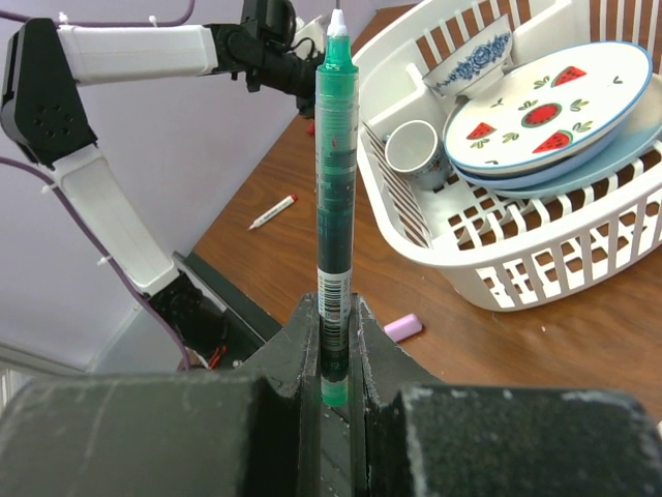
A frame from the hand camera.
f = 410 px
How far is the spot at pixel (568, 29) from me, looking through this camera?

It's about 48.3 centimeters away.

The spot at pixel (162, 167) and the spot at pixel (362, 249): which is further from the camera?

I think the spot at pixel (162, 167).

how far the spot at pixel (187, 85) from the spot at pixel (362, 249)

47.9 centimeters or so.

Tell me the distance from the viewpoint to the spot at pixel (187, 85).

It's roughly 76.3 centimeters from the lens.

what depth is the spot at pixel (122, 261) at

Approximately 50.3 centimeters.

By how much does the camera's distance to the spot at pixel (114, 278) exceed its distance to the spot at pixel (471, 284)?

About 42.9 centimeters.

